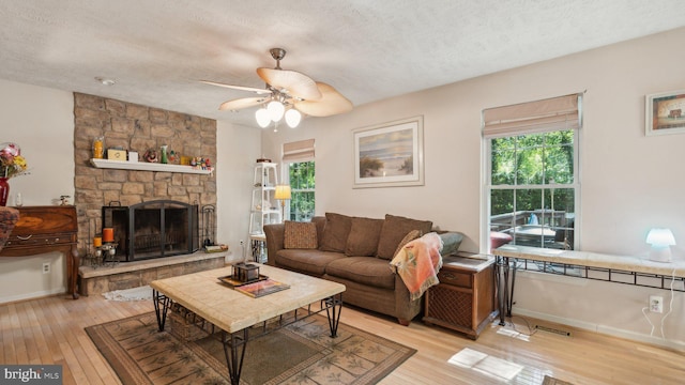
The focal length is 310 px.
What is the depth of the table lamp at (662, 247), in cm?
229.5
